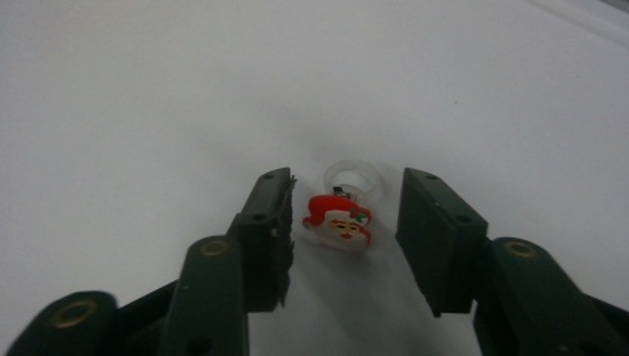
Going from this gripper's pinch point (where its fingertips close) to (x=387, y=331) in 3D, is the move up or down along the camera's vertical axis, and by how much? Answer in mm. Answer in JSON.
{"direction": "down", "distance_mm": 44}

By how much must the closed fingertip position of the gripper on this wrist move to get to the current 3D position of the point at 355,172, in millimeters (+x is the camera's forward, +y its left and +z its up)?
(14, -7, 8)

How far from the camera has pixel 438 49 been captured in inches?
5.96

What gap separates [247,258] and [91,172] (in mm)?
92

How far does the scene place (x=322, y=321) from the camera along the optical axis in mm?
106

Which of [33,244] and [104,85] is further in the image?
[104,85]

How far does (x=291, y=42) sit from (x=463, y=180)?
99 millimetres

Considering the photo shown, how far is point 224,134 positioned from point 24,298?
0.289 feet

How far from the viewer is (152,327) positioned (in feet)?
0.205

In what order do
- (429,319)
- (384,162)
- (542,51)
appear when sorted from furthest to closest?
(542,51), (384,162), (429,319)

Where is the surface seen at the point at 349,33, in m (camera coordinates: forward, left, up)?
(0.155, -0.017, 0.070)

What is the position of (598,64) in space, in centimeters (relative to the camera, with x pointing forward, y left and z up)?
(14.9, -13.2, 5.2)

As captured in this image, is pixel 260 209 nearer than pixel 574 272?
Yes

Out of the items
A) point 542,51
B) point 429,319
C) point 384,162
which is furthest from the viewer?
point 542,51

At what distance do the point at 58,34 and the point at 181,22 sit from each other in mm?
58

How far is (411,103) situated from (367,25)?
0.158 ft

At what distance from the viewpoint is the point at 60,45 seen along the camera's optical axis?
0.151 m

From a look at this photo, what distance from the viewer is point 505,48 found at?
0.152 metres

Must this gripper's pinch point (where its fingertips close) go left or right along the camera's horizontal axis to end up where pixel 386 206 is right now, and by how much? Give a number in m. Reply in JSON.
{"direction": "right", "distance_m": 0.018}

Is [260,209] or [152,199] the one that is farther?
[152,199]

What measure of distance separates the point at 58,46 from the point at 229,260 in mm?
156

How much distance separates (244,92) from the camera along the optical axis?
14.1 centimetres

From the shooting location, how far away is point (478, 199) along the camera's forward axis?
12.3 centimetres

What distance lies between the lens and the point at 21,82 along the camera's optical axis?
14.3cm

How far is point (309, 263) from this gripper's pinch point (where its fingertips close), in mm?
26

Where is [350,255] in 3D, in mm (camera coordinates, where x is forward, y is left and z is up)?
(114, -13, -28)

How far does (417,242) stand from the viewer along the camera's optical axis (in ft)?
0.281
